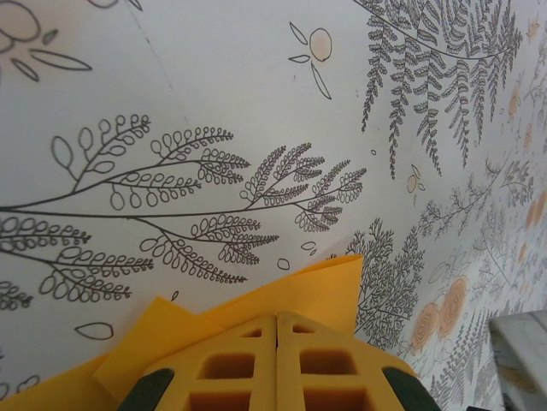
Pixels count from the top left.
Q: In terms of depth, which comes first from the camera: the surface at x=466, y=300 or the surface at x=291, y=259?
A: The surface at x=291, y=259
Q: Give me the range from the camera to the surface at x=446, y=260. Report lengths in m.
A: 0.182m
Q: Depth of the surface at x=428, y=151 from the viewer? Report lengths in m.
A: 0.139m
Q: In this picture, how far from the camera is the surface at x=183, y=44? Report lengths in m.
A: 0.062m
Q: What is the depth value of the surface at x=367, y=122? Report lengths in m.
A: 0.106m
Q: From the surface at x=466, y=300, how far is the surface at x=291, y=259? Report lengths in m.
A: 0.189m
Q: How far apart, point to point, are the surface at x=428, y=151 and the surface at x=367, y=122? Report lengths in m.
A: 0.049m
